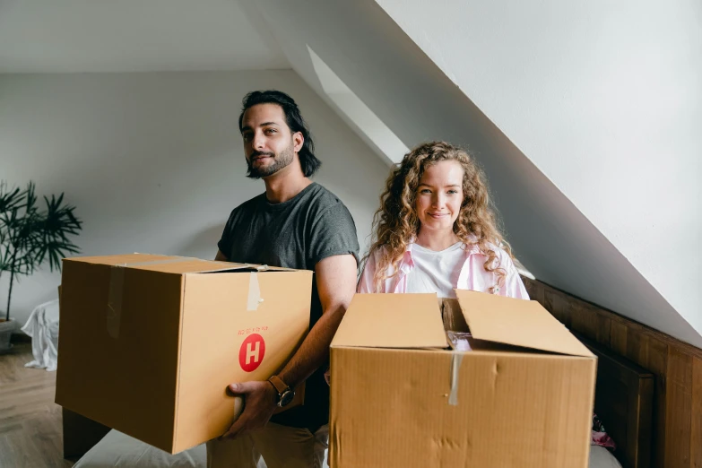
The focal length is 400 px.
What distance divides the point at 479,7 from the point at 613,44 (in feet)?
1.02

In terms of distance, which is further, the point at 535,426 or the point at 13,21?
the point at 13,21

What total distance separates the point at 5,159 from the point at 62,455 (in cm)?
345

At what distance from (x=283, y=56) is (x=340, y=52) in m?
1.93

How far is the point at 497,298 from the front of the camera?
797mm

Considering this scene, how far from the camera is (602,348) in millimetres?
1279

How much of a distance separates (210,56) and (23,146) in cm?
225

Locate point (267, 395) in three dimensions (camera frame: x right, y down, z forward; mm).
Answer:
(-189, 368, 917)

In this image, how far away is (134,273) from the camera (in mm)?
820

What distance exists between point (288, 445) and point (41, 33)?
11.7ft

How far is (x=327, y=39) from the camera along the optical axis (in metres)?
1.72

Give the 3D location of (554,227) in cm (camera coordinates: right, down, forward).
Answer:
(62, -2, 122)

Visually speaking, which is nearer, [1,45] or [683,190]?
[683,190]

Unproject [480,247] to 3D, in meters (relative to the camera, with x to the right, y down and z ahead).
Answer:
(0.39, 0.04, 1.21)

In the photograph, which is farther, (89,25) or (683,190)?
(89,25)

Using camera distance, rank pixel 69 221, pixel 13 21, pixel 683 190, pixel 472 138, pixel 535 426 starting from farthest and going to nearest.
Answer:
1. pixel 69 221
2. pixel 13 21
3. pixel 472 138
4. pixel 683 190
5. pixel 535 426

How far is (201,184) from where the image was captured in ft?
12.8

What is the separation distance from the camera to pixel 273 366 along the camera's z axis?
0.93 meters

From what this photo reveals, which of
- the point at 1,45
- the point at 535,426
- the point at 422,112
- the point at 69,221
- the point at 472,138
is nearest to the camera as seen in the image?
the point at 535,426

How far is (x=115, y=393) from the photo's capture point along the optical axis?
87 cm

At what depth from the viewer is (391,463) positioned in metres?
0.55

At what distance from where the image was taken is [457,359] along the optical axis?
53cm

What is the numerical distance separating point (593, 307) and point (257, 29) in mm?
2781
